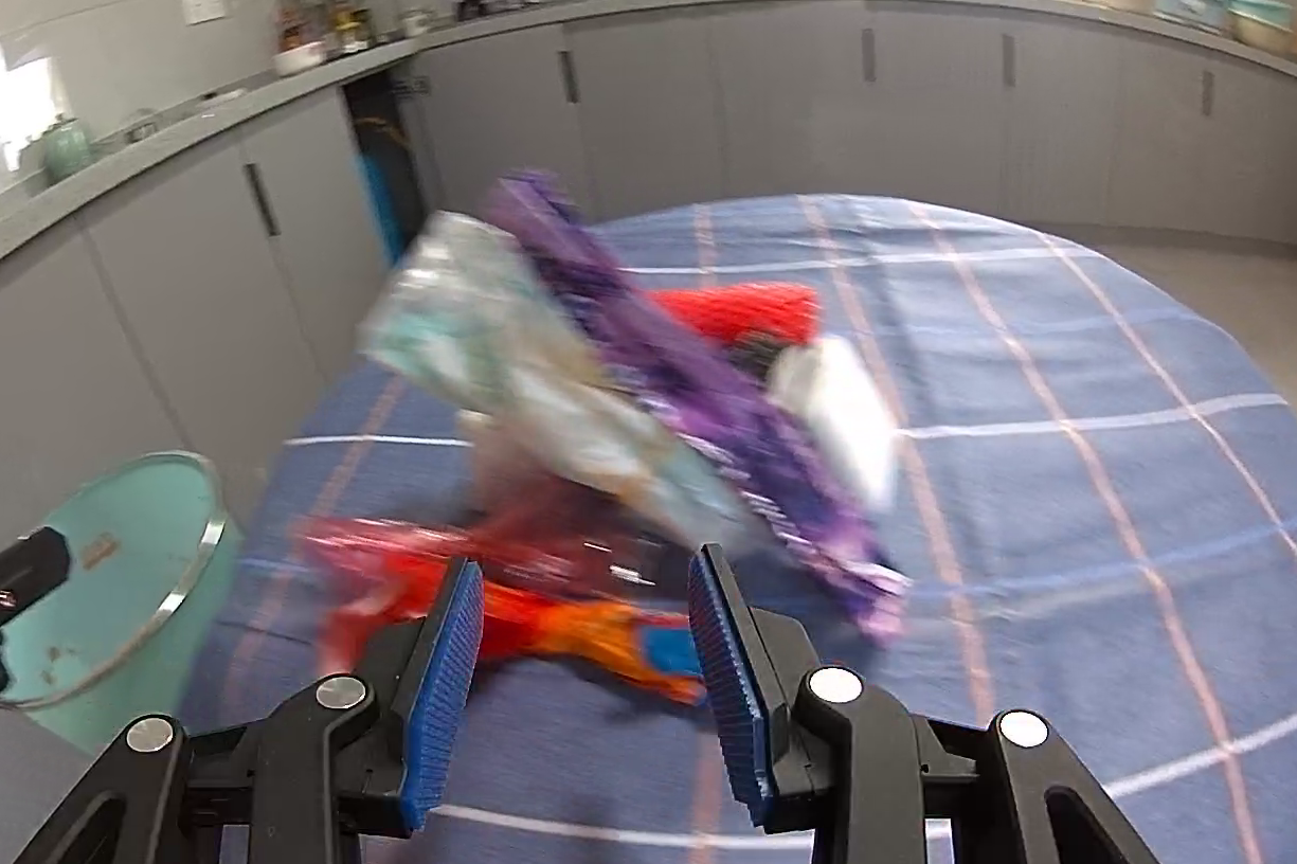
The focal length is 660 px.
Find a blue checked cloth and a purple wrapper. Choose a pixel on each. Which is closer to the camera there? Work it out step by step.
Blue checked cloth: at (1118, 539), depth ≈ 19.3 cm
Purple wrapper: at (678, 376), depth ≈ 21.8 cm
Depths: 19.3 < 21.8
Answer: blue checked cloth
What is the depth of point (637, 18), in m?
1.48
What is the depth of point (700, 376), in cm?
21.8
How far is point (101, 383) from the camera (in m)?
0.72
